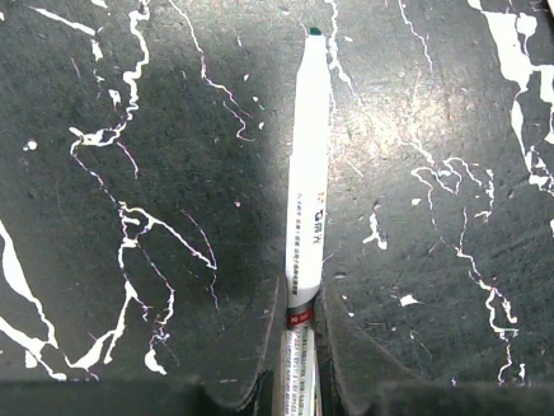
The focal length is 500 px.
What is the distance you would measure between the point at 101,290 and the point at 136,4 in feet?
0.327

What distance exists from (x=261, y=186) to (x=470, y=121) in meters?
0.081

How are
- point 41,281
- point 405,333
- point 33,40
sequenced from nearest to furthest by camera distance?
point 33,40 < point 41,281 < point 405,333

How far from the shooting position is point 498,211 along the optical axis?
0.195 metres

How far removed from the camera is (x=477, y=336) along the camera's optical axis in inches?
8.37

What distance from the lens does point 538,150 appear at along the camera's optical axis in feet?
0.617

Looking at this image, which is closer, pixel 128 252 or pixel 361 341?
pixel 361 341

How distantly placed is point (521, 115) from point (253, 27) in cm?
10.4

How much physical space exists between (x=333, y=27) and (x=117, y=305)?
127 mm

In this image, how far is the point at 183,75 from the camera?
6.55 inches

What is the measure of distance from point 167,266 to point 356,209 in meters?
0.074

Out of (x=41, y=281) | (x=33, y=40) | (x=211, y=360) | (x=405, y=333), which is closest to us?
(x=211, y=360)

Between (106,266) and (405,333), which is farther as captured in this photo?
(405,333)

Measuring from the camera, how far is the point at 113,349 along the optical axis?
0.639ft

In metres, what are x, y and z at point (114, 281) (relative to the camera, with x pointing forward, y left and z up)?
(0.186, 0.059, -0.027)

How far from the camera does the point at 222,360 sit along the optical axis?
85mm

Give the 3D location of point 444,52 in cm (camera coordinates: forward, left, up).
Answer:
(17.3, -5.9, 5.4)

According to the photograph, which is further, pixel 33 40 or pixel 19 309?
pixel 19 309

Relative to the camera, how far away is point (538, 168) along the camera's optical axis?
191 millimetres

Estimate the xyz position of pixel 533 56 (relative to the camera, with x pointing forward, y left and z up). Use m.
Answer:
(0.176, -0.093, 0.055)

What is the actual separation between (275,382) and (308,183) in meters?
0.057

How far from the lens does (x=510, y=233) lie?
0.650ft

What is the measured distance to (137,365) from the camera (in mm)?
198
